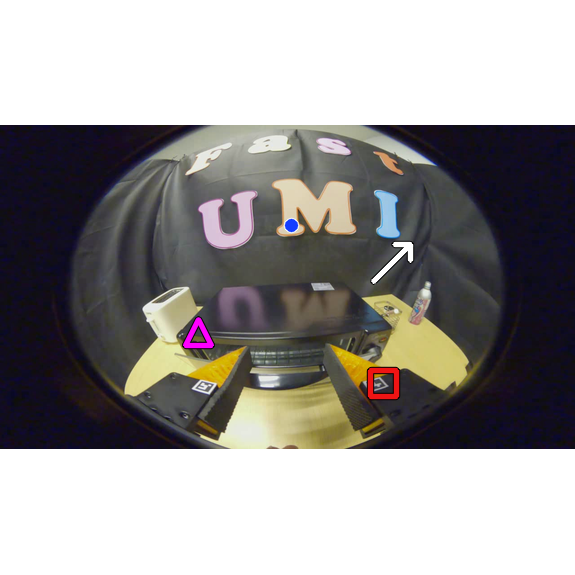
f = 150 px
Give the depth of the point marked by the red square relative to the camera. 56mm
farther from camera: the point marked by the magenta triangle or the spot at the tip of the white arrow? the spot at the tip of the white arrow
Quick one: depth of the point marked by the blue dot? 535mm
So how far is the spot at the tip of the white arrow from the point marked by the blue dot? 646mm
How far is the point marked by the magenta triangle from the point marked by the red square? 211mm
